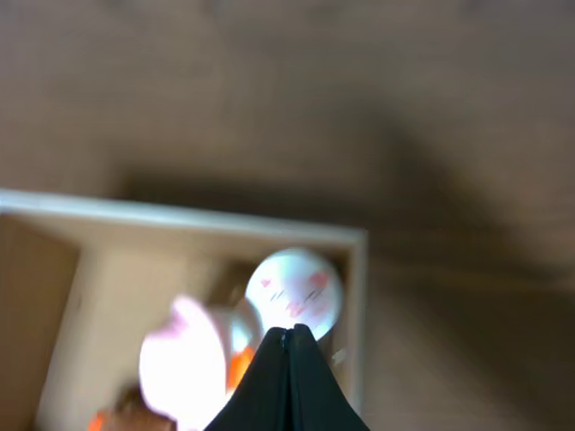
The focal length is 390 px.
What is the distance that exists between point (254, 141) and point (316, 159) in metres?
0.05

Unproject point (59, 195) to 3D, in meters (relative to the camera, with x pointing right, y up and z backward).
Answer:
(-0.171, 0.015, -0.289)

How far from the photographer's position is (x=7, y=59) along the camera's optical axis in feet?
1.07

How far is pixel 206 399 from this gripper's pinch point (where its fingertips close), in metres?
0.09

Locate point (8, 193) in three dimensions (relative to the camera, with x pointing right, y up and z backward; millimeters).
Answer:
(-210, 17, -289)

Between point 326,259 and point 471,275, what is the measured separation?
132 mm

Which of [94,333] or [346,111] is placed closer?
[94,333]

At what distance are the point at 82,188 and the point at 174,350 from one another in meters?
0.17

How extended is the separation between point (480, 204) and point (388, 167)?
0.240ft

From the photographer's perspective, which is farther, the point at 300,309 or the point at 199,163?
the point at 199,163

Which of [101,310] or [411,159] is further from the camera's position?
[411,159]

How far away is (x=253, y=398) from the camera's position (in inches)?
2.51

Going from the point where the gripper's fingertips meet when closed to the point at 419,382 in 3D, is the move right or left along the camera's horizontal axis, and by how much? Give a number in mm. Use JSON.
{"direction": "right", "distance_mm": 86}

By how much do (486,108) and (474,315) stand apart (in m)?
0.17

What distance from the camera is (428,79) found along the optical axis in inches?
12.77

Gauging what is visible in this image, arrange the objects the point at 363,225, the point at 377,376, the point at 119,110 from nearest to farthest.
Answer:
the point at 377,376 → the point at 363,225 → the point at 119,110

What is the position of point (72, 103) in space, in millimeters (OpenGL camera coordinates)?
(-175, 92, -314)

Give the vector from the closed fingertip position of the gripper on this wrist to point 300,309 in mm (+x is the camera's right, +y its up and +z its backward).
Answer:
(7, -11, -92)

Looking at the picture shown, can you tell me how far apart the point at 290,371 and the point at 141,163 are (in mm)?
261

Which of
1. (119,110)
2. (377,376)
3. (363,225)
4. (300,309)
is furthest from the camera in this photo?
(119,110)

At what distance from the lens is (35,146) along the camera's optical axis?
30.2 centimetres

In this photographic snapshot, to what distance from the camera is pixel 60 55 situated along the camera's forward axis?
12.95 inches

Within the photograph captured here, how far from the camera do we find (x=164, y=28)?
339 mm

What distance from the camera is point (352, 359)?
0.538 feet

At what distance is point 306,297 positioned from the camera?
188 millimetres

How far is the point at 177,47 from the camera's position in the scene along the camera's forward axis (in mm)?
332

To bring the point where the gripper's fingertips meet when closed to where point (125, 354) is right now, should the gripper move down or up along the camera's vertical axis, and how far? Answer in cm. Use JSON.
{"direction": "down", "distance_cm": 5.7}
